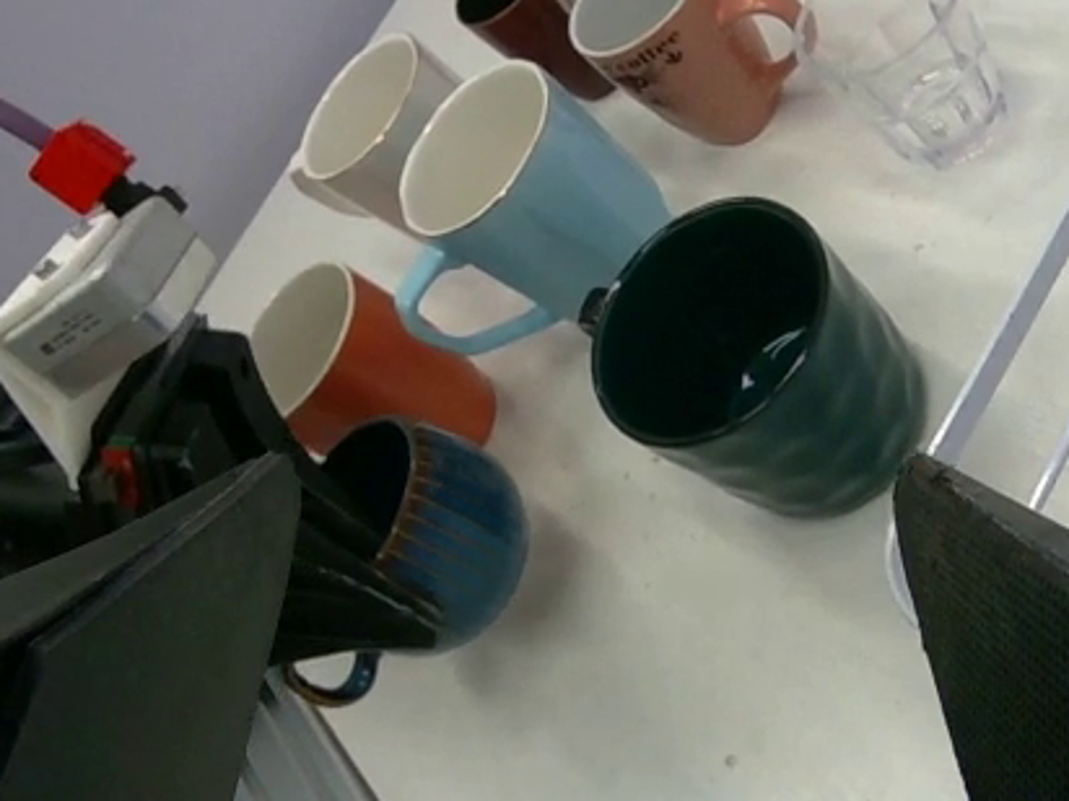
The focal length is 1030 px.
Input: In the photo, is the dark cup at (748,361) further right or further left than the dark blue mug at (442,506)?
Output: Right.
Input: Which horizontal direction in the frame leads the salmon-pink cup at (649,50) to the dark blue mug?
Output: Left.
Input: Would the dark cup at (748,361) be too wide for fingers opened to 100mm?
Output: No.
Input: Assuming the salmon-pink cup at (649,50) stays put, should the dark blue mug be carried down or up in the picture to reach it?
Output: Up.
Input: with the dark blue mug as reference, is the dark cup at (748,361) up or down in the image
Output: Up.
